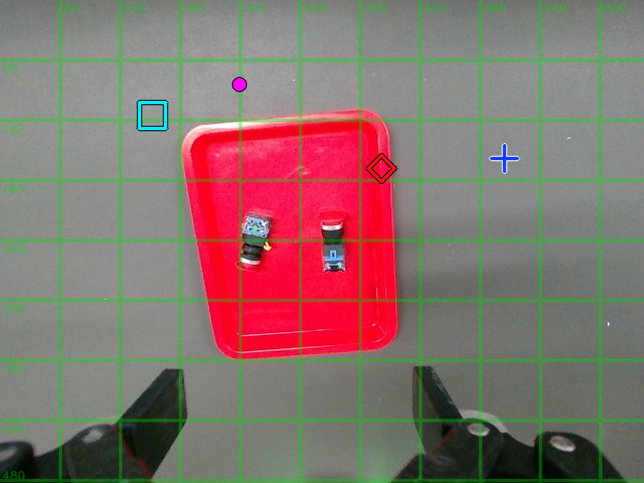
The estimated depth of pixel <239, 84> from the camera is 50.0 cm.
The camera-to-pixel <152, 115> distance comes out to 51.1 cm.
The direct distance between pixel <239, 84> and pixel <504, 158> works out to 36.4 cm.
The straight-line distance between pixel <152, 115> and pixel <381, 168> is 31.0 cm.
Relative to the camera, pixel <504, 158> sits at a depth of 52.2 cm.
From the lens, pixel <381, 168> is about 50.8 cm away.
